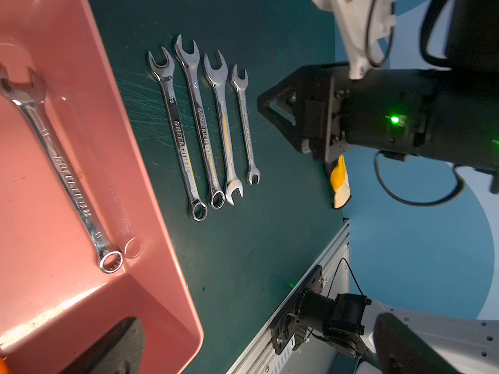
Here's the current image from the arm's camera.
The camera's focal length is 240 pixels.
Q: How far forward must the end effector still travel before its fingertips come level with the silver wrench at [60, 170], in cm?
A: about 9.1 cm
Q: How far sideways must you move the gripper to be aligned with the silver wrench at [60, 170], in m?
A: 0.144 m to the left
